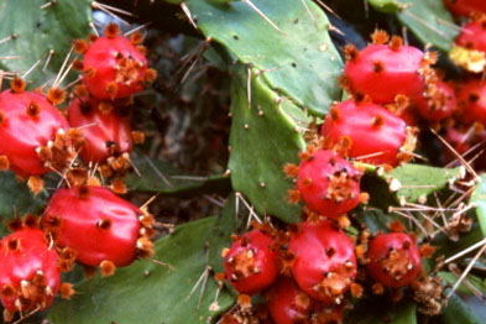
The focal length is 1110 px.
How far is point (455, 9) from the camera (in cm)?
50.4
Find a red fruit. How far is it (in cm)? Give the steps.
Position in the image: (98, 225)
Opposite edges: (47, 207), (150, 246)
Size in pixels = sqrt((150 - 47)^2 + (246 - 207)^2) = 110 px
True size ≈ 4.0 cm
Depth = focal length * true size / size in pixels = 1110 * 4.0 / 110 = 40.4 cm
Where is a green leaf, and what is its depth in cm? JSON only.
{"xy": [140, 314], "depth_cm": 43.3}
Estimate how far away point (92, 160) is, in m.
0.430
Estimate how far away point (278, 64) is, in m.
0.431
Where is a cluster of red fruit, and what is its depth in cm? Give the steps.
Position in the image: (79, 168)
Opposite edges: (37, 309), (106, 27)
Size in pixels = sqrt((106 - 37)^2 + (309 - 27)^2) = 290 px
True size ≈ 10.4 cm
Depth = focal length * true size / size in pixels = 1110 * 10.4 / 290 = 39.8 cm
